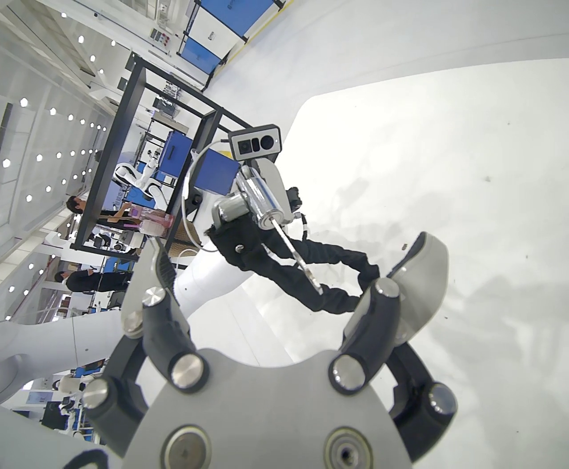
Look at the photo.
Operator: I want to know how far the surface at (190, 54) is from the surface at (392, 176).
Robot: 266.3 in
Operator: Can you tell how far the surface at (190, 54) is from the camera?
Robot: 202.5 in
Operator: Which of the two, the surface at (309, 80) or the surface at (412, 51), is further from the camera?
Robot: the surface at (309, 80)
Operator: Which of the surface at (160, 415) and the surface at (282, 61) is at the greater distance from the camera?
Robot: the surface at (282, 61)
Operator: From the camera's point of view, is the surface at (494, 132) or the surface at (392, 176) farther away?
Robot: the surface at (392, 176)
